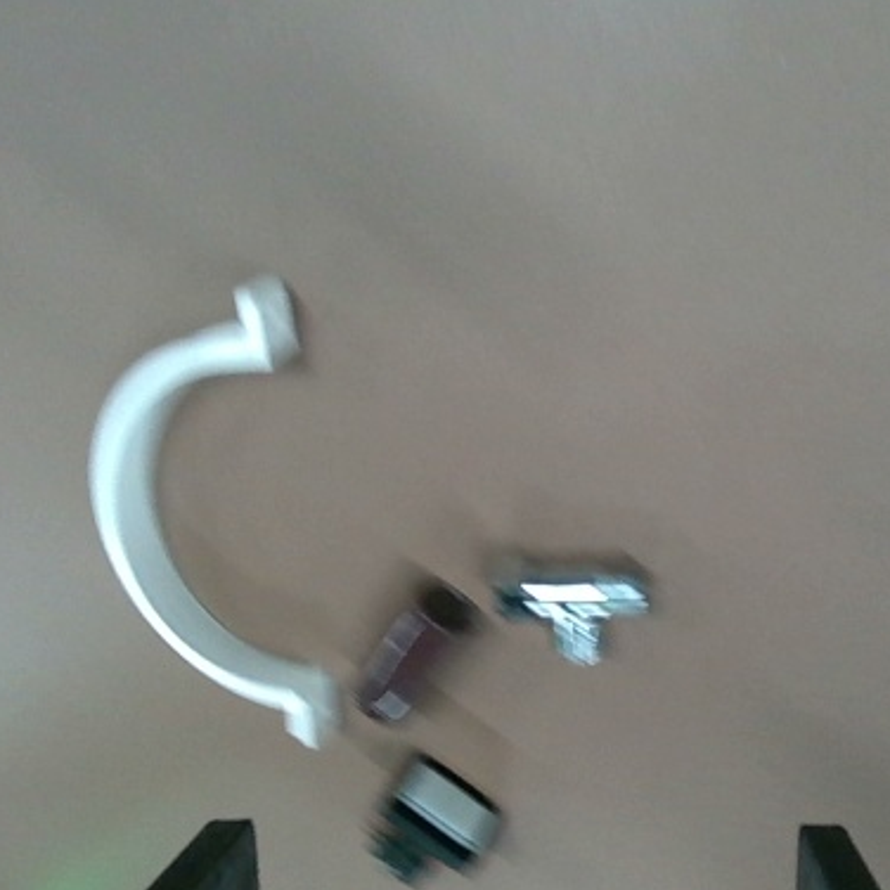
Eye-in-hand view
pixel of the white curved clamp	[129, 514]
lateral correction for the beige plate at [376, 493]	Not in the image.
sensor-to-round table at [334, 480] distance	Round table not found.
